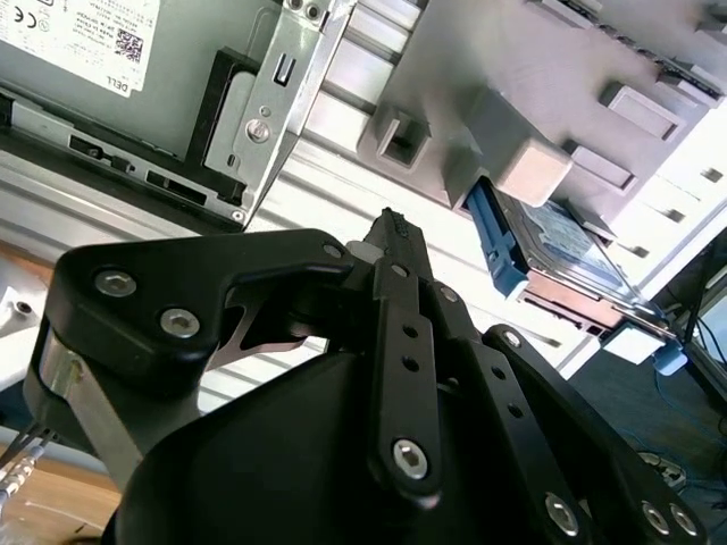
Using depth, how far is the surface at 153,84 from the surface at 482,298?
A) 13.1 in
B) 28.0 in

A

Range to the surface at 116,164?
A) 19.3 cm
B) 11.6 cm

A

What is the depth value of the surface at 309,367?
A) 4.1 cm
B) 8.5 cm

B

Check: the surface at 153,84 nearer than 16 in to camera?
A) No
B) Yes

B

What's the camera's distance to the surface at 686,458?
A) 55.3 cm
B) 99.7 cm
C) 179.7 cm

C

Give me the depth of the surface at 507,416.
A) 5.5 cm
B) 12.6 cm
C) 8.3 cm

C

